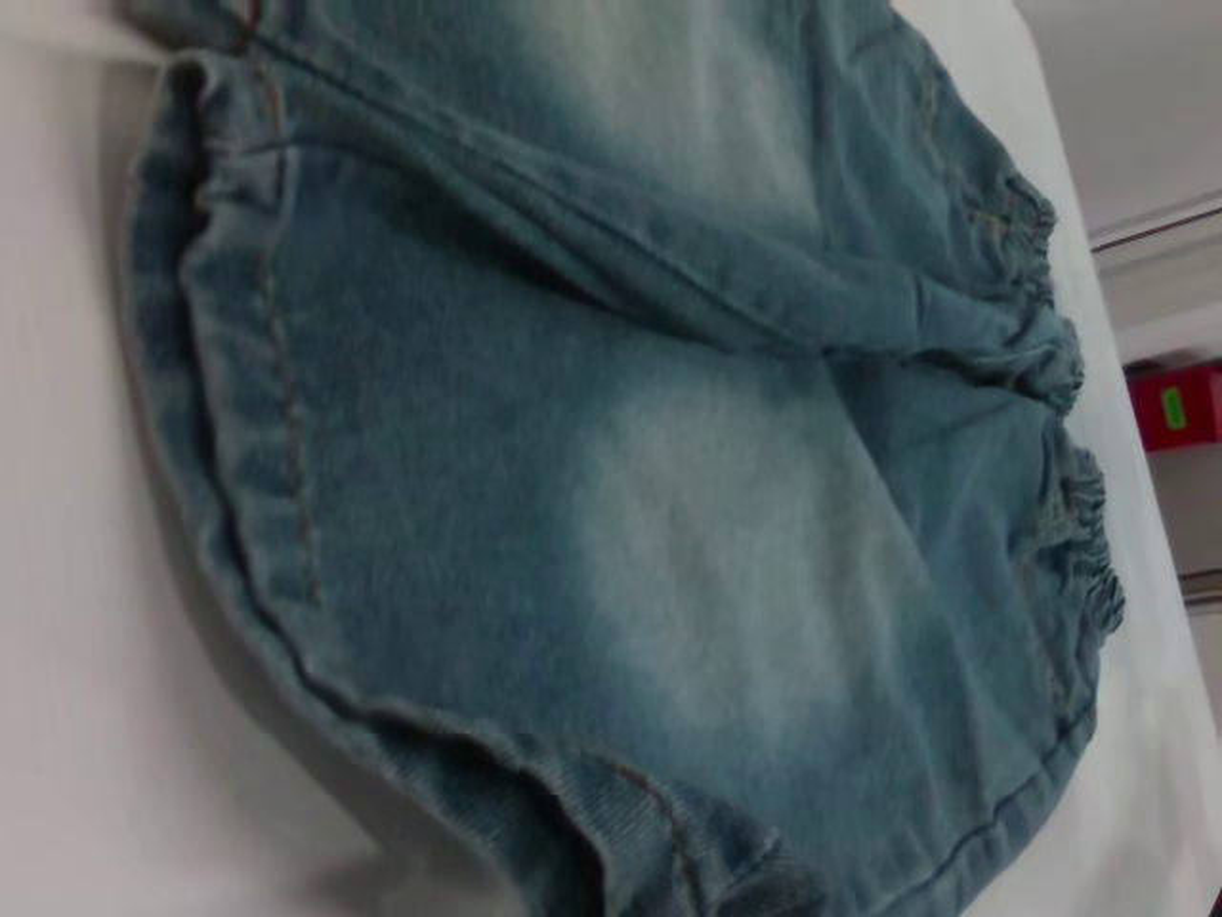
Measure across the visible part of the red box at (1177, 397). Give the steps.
True span ≈ 15.6 cm
Opposite edges: (1174, 371), (1185, 445)
Apparent span = √((1185 - 1174)² + (445 - 371)²) = 75 px
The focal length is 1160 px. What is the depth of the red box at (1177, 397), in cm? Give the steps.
Distance = focal length × true span / apparent span = 1160 × 15.6 / 75 = 241.3 cm
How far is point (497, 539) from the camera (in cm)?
21.5
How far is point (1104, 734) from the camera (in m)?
0.537
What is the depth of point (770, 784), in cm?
27.2
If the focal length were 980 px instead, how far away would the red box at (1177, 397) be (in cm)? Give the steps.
Distance = focal length × true span / apparent span = 980 × 15.6 / 75 = 203.8 cm
